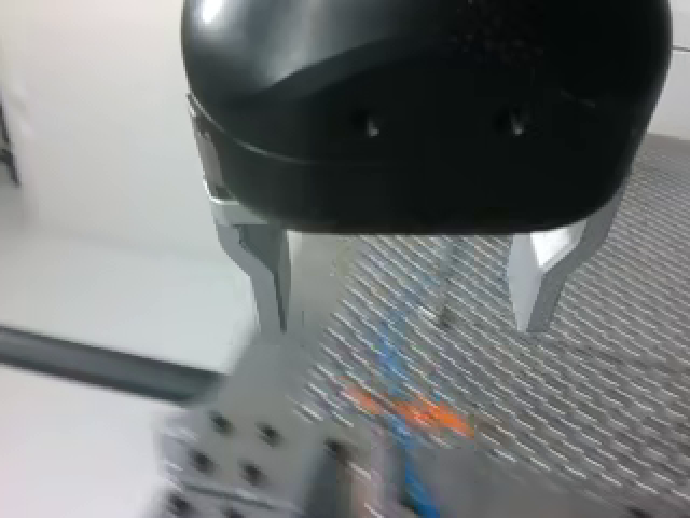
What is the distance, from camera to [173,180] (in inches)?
66.45

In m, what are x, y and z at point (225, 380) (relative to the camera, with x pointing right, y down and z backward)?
(-0.079, 0.081, -0.433)

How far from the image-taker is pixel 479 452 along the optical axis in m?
0.40

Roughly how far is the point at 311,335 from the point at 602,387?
208 mm

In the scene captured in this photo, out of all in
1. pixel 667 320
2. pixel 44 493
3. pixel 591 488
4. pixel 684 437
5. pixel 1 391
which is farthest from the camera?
pixel 1 391

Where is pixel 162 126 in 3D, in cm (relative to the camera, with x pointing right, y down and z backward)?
(-44.2, -32.1, -160.6)

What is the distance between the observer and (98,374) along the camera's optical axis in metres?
0.48

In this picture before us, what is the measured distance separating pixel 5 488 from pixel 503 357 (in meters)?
1.09

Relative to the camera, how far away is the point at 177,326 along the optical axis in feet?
5.25

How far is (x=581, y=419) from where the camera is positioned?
42.5cm

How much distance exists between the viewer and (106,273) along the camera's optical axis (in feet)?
5.78

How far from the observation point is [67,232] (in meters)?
1.87

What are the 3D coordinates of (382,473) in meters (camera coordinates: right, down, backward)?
(0.022, 0.122, -0.372)

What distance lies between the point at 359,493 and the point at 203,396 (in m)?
0.16

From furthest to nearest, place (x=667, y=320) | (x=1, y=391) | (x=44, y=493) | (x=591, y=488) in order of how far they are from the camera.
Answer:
(x=1, y=391), (x=44, y=493), (x=667, y=320), (x=591, y=488)

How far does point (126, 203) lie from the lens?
1.76 meters

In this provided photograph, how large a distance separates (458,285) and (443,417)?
0.16 m

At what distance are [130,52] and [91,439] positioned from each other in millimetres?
857

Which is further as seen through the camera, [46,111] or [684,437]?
[46,111]

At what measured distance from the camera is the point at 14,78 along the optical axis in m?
1.64

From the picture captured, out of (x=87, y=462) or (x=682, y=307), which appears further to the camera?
(x=87, y=462)

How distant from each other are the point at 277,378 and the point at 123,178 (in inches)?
55.85
